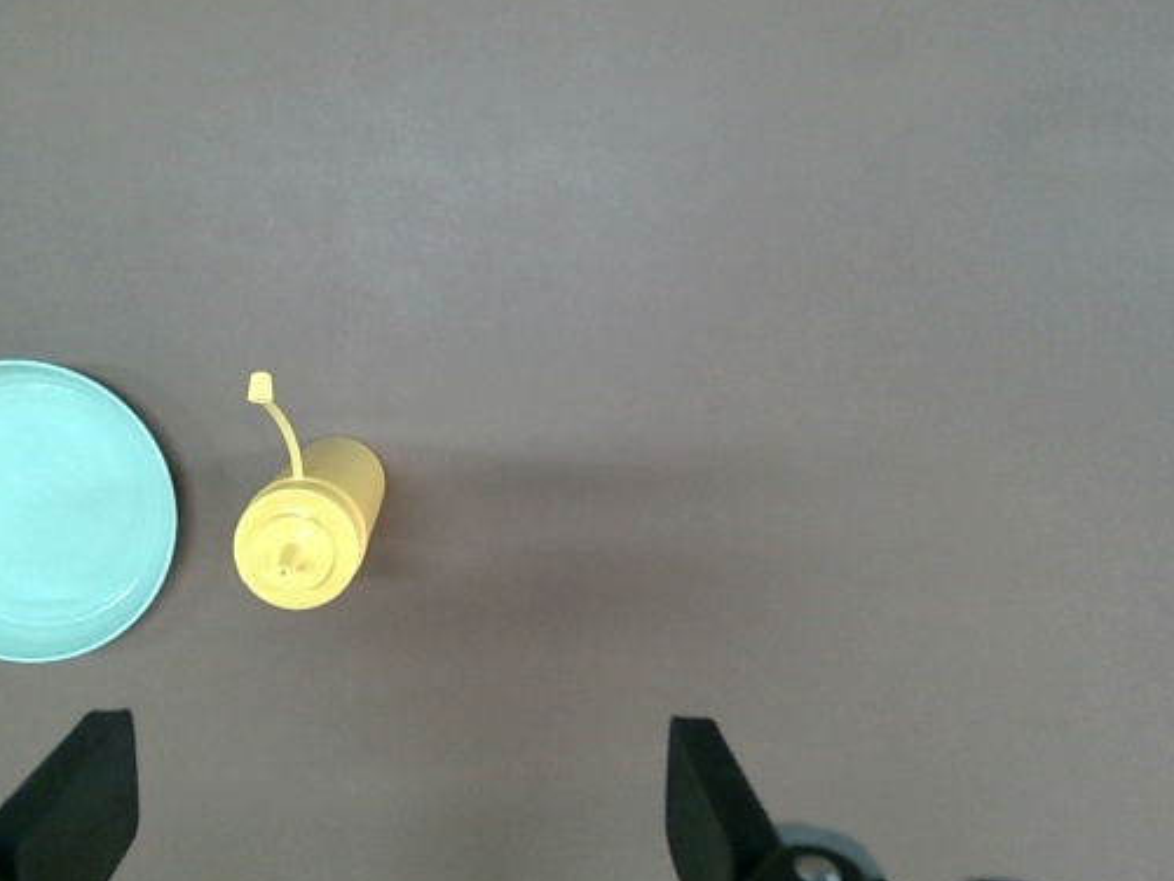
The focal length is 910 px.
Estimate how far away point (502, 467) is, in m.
0.60
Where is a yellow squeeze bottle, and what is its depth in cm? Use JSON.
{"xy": [305, 528], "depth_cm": 43.1}
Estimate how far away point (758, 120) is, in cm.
57.5
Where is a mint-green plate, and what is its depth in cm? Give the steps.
Pixel: (24, 504)
Edges: (22, 362), (22, 659)
Size in pixels = 659 − 362 = 297 px
True size ≈ 19.6 cm
Distance from the camera = focal length × true size / size in pixels = 910 × 19.6 / 297 = 60.1 cm
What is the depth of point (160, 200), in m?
0.58
